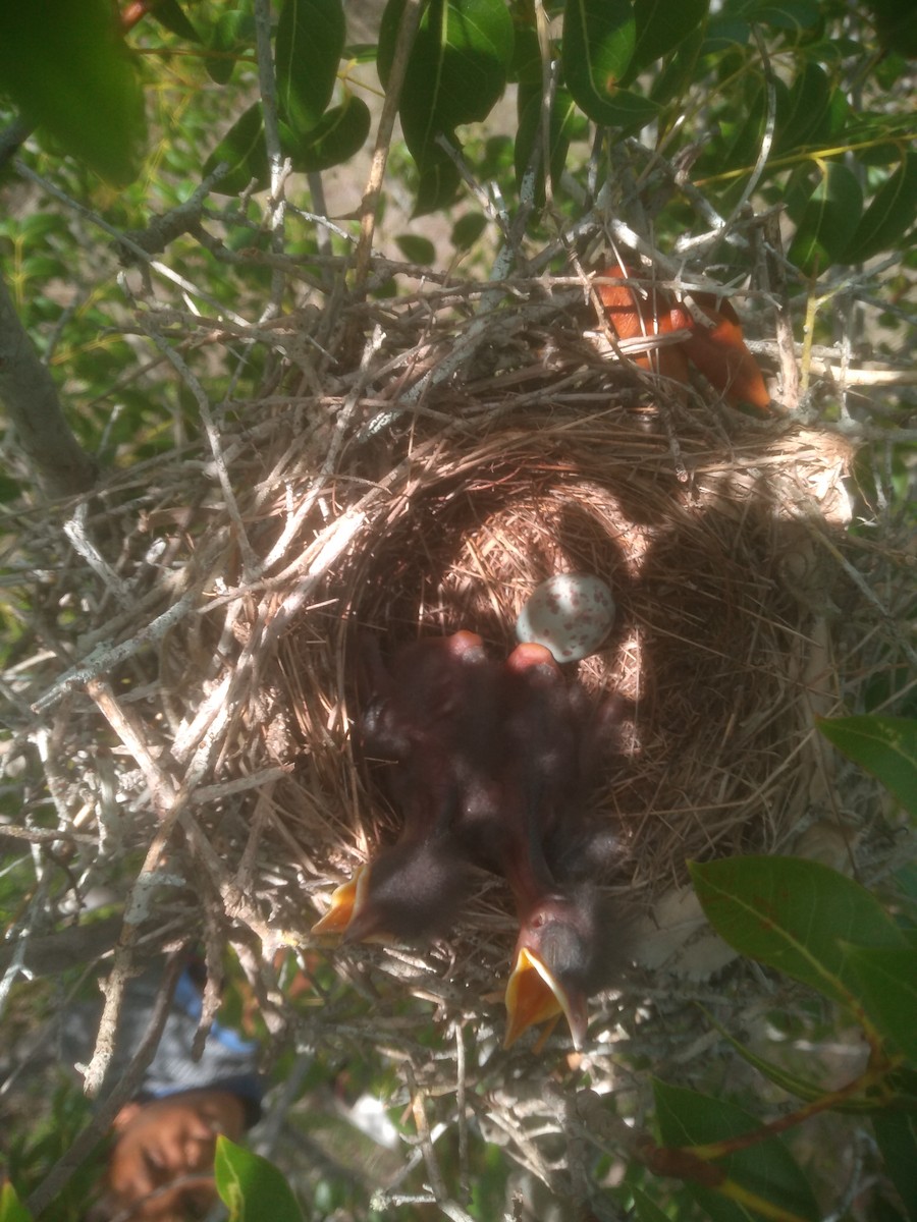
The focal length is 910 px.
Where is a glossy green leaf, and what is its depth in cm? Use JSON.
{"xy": [794, 918], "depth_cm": 16.1}
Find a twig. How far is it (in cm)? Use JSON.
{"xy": [115, 653], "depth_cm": 20.7}
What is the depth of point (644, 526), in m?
0.310
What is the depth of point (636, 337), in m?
0.274
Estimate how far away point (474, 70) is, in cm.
19.1
